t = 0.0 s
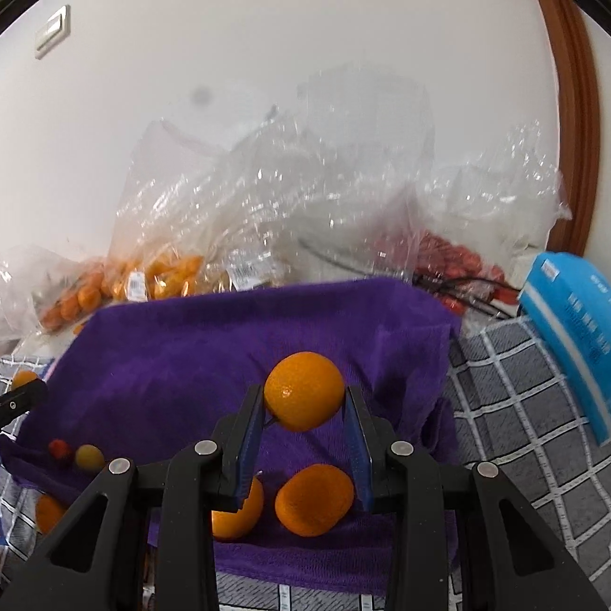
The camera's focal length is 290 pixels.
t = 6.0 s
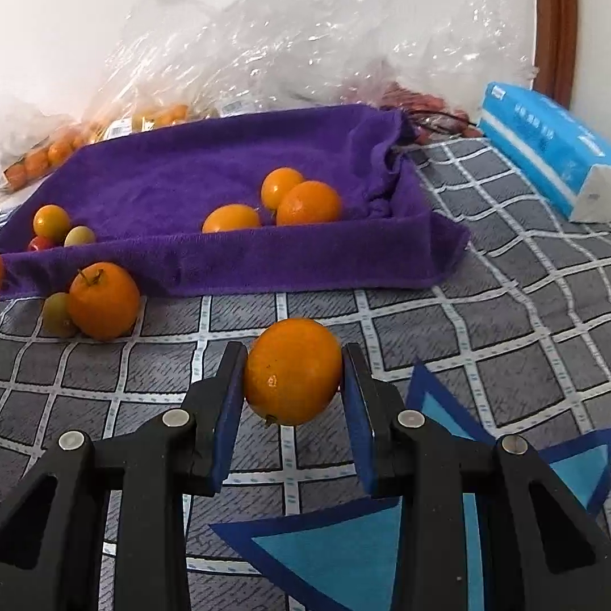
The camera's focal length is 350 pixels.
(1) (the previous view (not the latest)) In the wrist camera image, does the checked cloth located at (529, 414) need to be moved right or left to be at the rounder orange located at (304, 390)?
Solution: left
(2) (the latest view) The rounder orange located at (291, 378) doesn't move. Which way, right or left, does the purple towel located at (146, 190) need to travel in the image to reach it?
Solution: right
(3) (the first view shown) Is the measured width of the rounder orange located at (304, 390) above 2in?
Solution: No
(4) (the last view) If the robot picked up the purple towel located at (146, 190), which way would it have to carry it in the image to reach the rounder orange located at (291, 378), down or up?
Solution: down
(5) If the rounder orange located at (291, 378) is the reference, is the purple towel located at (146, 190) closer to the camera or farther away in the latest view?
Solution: farther
